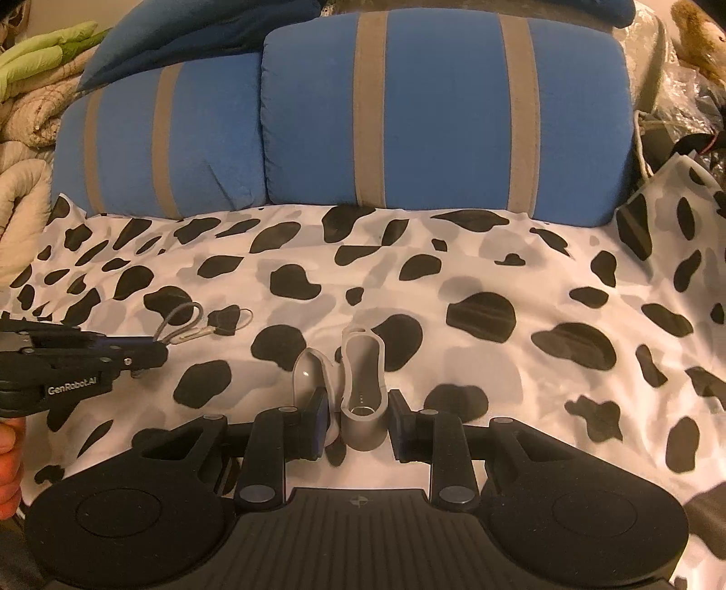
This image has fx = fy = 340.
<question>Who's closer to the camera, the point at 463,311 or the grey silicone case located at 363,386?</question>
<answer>The grey silicone case located at 363,386.</answer>
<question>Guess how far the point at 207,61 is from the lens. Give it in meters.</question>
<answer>Around 0.434 m.</answer>
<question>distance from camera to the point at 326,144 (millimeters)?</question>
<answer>Around 454 mm.</answer>
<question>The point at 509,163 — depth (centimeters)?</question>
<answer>Around 39.7 cm.</answer>
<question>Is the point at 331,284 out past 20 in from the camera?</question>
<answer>No.</answer>
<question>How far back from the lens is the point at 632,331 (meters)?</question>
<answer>Around 0.260 m.</answer>
